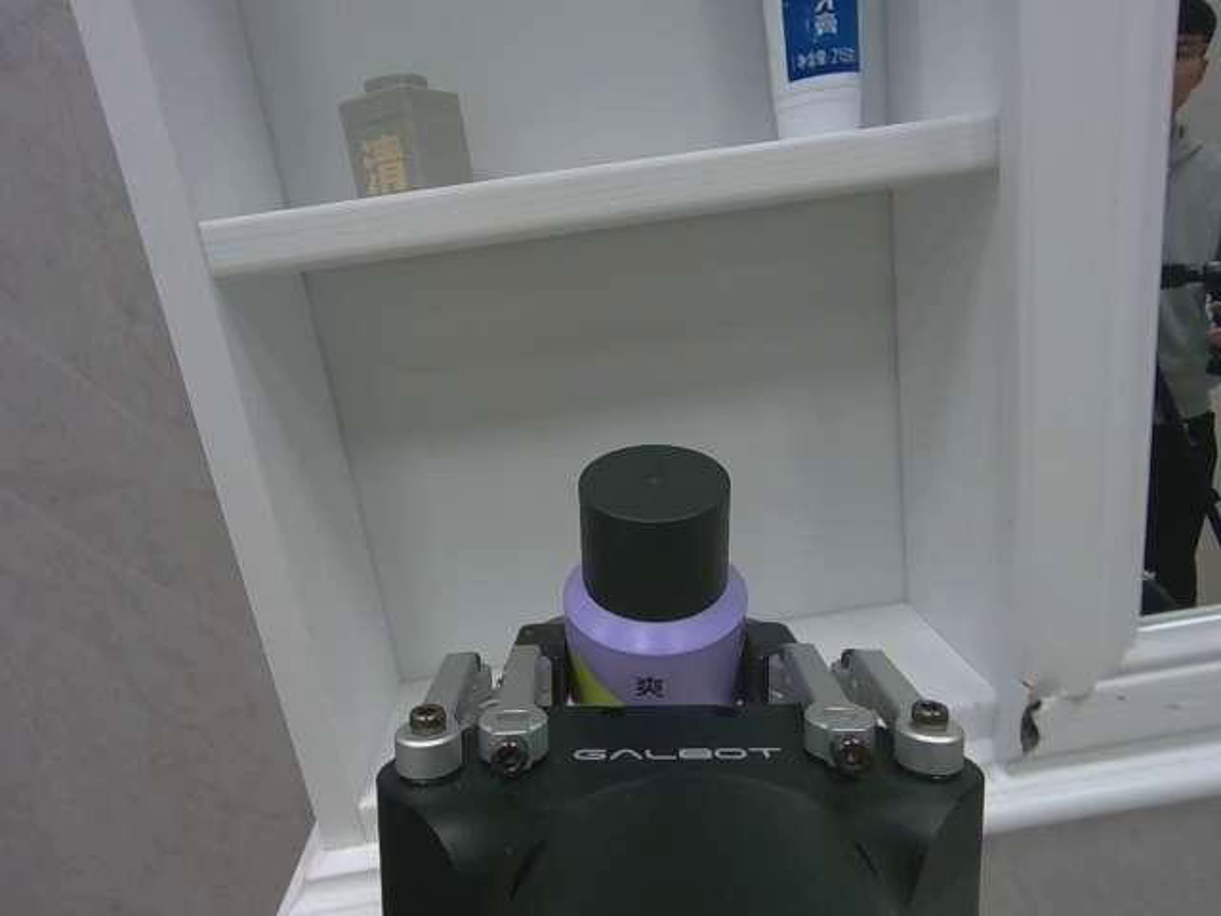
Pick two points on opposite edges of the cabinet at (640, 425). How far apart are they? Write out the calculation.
Actual size ~ 32.0 cm
Endpoints: (208, 456), (1146, 390)
Apparent size = sqrt((1146 - 208)**2 + (456 - 390)**2) = 940 px
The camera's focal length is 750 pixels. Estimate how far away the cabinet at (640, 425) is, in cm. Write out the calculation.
Distance from the camera = focal length * actual size / apparent size = 750 * 32.0 / 940 = 25.5 cm
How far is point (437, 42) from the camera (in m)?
0.303
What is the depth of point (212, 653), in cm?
38.0
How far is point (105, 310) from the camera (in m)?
0.335
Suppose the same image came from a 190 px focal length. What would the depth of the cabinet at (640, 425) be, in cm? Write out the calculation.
Distance from the camera = focal length * actual size / apparent size = 190 * 32.0 / 940 = 6.5 cm
